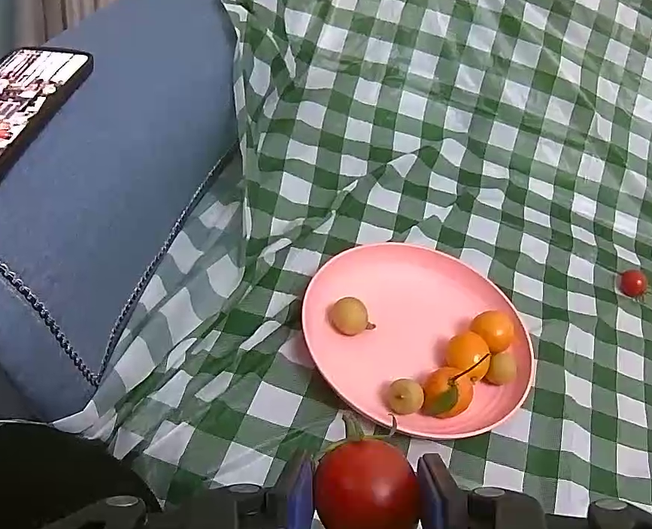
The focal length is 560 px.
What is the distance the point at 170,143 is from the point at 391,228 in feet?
0.803

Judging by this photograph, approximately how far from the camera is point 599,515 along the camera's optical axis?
0.085 meters

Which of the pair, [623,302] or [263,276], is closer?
[263,276]

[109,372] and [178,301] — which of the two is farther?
[178,301]

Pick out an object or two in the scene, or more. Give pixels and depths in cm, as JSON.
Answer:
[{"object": "red tomato", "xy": [367, 506], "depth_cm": 12.4}]

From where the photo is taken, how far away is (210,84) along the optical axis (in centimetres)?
47.1

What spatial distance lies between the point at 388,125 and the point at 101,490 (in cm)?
51.9

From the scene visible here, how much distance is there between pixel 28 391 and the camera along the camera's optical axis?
11.13 inches

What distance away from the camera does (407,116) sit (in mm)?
675

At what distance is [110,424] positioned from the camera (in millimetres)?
339

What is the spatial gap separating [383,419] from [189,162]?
0.259 meters

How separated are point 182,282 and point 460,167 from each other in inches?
15.06

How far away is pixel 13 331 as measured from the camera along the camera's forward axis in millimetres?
267

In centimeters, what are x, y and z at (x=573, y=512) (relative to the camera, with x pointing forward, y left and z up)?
(36.5, -18.7, -18.5)

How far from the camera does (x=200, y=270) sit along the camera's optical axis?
439mm

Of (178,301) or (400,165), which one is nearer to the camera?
(178,301)

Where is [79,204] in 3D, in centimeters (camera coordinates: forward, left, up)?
(32.8, 15.5, 4.0)

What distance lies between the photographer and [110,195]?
352 millimetres
